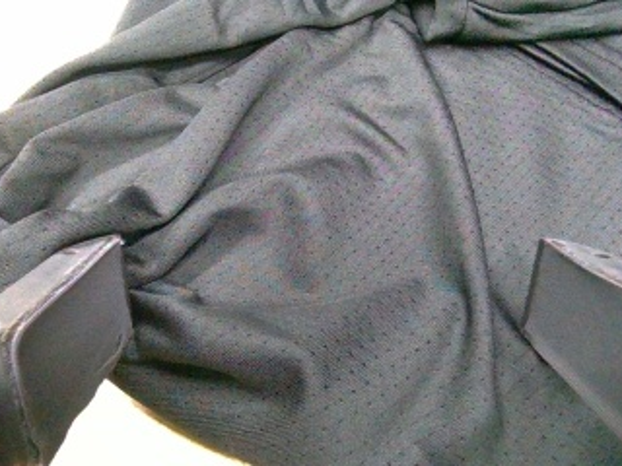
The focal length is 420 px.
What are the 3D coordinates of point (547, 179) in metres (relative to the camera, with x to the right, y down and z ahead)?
(0.059, -0.013, 0.109)

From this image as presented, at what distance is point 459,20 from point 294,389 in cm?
11.3

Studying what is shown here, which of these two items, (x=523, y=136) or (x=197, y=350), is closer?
(x=197, y=350)

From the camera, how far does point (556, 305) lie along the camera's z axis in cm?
8.1

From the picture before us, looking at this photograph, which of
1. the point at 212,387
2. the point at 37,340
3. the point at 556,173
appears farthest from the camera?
the point at 556,173

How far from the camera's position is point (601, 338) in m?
0.073

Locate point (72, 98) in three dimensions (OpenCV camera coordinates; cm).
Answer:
(-5.7, -3.2, 9.7)

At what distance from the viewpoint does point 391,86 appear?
112 millimetres

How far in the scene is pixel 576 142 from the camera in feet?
0.379

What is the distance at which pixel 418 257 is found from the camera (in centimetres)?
9.2

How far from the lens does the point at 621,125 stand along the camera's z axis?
11.8 centimetres

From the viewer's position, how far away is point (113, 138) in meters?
0.096

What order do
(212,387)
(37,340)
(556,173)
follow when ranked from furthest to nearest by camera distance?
(556,173), (212,387), (37,340)

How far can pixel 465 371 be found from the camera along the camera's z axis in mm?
82

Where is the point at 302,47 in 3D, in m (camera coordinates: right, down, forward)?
(-0.002, -0.048, 0.109)

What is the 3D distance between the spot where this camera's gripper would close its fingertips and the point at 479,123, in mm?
57

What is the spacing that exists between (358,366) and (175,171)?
57mm

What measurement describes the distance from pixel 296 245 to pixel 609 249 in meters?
0.068

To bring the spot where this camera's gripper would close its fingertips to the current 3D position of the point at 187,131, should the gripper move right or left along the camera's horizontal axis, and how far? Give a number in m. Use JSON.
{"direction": "left", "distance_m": 0.032}

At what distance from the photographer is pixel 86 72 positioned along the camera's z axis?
10.0 cm

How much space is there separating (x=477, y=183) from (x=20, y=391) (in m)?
0.103

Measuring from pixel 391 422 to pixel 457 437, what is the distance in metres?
0.012

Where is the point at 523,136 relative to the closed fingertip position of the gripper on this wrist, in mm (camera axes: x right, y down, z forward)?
(54, -33, 3)

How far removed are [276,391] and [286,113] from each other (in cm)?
6.5

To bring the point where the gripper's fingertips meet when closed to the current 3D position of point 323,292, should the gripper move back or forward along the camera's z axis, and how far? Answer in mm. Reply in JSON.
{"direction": "back", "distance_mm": 25}

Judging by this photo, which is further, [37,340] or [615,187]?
[615,187]
